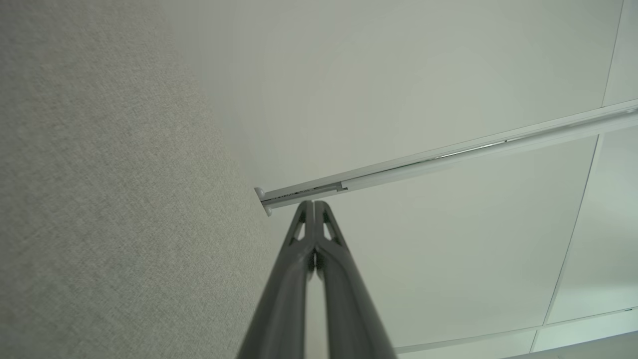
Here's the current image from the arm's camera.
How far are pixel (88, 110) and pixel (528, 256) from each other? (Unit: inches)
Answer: 52.6 inches
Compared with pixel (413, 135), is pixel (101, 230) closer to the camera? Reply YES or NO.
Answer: YES
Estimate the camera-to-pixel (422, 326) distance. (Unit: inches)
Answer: 48.4 inches
